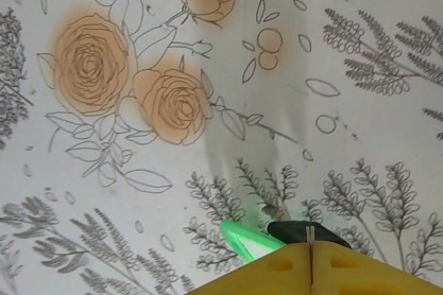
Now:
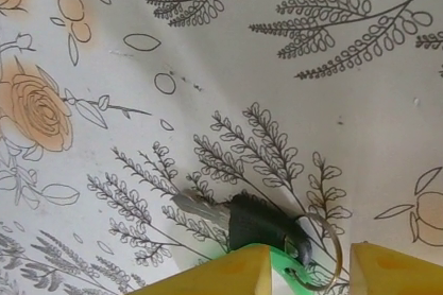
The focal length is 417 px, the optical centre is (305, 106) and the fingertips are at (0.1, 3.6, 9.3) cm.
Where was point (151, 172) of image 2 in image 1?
[267, 188]
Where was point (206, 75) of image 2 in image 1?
[367, 130]
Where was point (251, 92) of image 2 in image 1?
[400, 154]
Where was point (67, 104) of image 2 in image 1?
[213, 109]
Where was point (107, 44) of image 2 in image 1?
[288, 78]
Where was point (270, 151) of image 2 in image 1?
[395, 202]
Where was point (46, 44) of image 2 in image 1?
[223, 57]
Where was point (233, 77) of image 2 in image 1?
[390, 139]
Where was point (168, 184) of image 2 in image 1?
[279, 202]
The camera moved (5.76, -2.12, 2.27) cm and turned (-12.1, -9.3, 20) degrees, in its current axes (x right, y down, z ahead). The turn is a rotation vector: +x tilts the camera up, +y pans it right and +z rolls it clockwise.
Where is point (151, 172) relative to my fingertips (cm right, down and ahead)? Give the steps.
Same point in image 1: (267, 188)
Lens distortion: small
With the camera's turn undone = (267, 188) rotated by (12.1, 9.3, -20) degrees = (349, 97)
Disparity in x = 349 - 151 = 198 px
Pixels from centre = 349 - 305 = 44 px
Depth = (focal length × move right - pixels from centre × move ahead) / disparity = (417 × 5.76 - 44 × 2.27) / 198 = (2401.92 - 99.88) / 198 = 2302.04 / 198 = 11.6 cm
Right of the camera = (x - centre x) × depth / focal length = (151 - 305) × 11.6 / 417 = -4.3 cm
Down from the camera = (y - centre y) × depth / focal length = (172 - 106) × 11.6 / 417 = 1.8 cm
Offset = (right, down, depth) - fingertips = (-4.3, 1.8, 11.6) - (0.1, 3.6, 9.3) = (-4.4, -1.8, 2.3) cm
Between the fingers? no
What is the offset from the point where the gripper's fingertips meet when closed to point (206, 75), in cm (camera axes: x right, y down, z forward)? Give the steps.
Same point in image 1: (367, 130)
Lens distortion: small
With the camera's turn undone = (367, 130) rotated by (12.1, 9.3, -20) degrees = (428, 6)
Disparity in x = 428 - 206 = 222 px
Pixels from centre = 428 - 305 = 123 px
Depth = (focal length × move right - pixels from centre × move ahead) / disparity = (417 × 5.76 - 123 × 2.27) / 222 = (2401.92 - 279.21) / 222 = 2122.71 / 222 = 9.6 cm
Right of the camera = (x - centre x) × depth / focal length = (206 - 305) × 9.6 / 417 = -2.3 cm
Down from the camera = (y - centre y) × depth / focal length = (75 - 106) × 9.6 / 417 = -0.7 cm
Offset = (right, down, depth) - fingertips = (-2.3, -0.7, 9.6) - (0.1, 3.6, 9.3) = (-2.4, -4.3, 0.3) cm
Between the fingers? no
